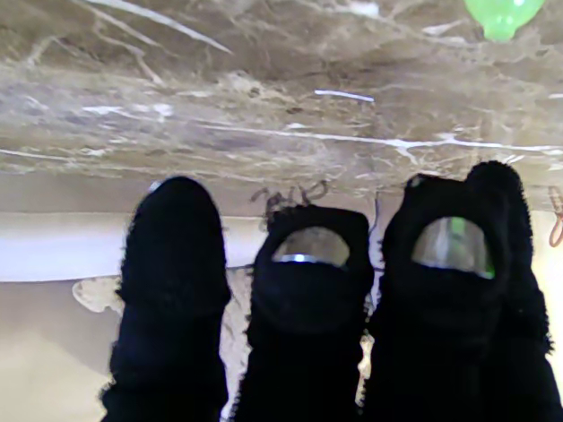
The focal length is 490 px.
[request] Measure the straight-line distance from the point at (345, 241) to the point at (210, 42). (Unit: centimetres)
[reply] 12.1 cm
[request] Which is more close to camera, the point at (482, 305) or the point at (307, 18)?
[reply] the point at (482, 305)
[request] How far back from the lens is the point at (345, 241)? (Unit: centimetres)
[reply] 8.5 cm
[request] need distance the point at (307, 18) to the point at (21, 195)
(Unit: centimetres)
[reply] 32.7 cm
[request] how far away is the point at (223, 83) from the point at (151, 104)
(Unit: centimetres)
[reply] 5.1 cm
